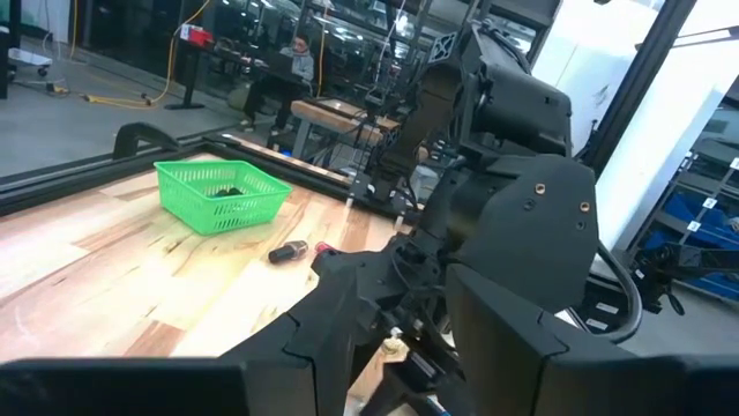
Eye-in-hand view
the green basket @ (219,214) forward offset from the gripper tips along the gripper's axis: 33.2 centimeters
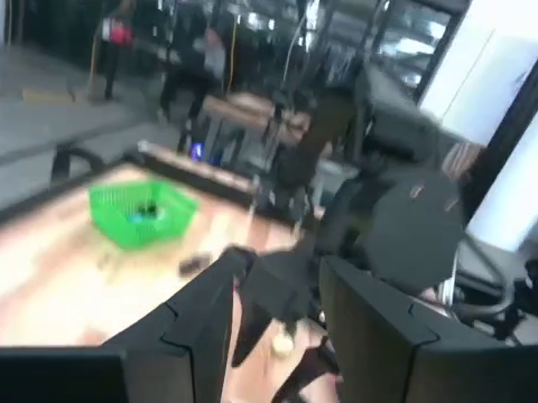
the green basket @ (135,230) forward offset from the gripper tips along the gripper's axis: 38.1 centimeters
